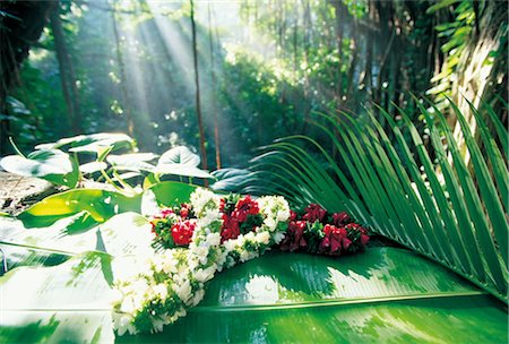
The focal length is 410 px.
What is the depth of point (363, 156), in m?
0.808
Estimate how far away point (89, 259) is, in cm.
64.7
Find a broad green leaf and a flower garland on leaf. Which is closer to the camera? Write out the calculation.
Broad green leaf: pixel (79, 204), depth ~ 83.6 cm
Flower garland on leaf: pixel (218, 249), depth ~ 66.7 cm
Comparison: 66.7 < 83.6
Closer to the camera: flower garland on leaf
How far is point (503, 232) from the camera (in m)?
0.592
